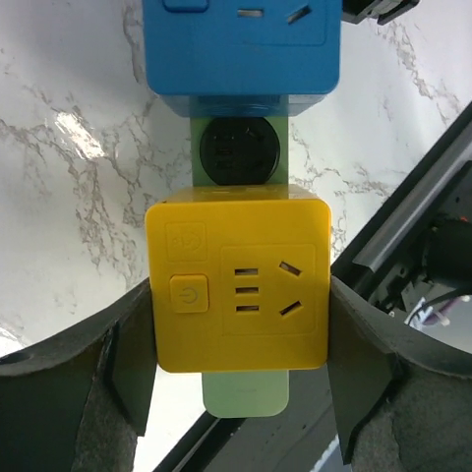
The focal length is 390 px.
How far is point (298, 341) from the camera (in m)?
0.126
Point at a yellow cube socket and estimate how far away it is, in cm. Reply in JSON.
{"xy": [239, 255], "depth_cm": 11.9}
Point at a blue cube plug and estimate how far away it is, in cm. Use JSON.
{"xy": [226, 58], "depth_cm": 12.3}
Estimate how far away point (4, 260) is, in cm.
17.3
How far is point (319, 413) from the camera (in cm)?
33.6
